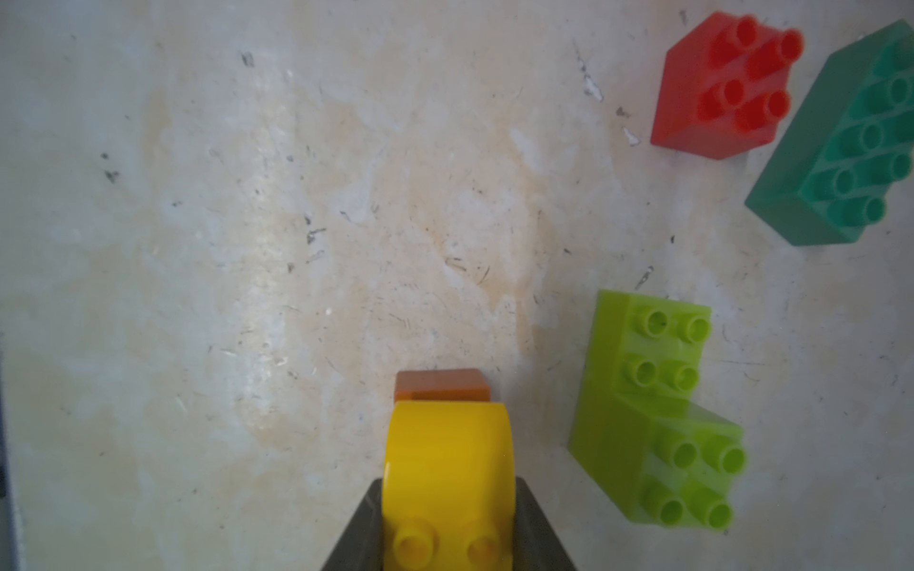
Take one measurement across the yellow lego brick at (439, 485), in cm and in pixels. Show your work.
True size ≈ 3.1 cm
Endpoints: (382, 485), (514, 485)
Size in the image = 514 − 382 = 132 px
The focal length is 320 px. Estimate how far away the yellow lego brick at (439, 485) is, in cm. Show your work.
Depth = focal length × true size ÷ size in the image = 320 × 3.1 ÷ 132 = 7.5 cm
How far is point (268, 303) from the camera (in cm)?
11.2
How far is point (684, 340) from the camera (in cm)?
10.9
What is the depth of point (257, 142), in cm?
10.6
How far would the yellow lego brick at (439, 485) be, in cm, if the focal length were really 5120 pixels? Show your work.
Depth = focal length × true size ÷ size in the image = 5120 × 3.1 ÷ 132 = 120.2 cm
